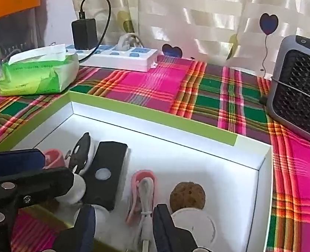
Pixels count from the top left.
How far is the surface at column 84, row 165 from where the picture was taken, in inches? 7.2 in
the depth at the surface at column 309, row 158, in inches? 9.9 in
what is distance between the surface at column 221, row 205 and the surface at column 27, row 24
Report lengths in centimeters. 61.3 cm
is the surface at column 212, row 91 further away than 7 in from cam yes
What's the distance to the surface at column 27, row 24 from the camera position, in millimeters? 502 mm
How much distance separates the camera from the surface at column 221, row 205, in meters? 0.187 m
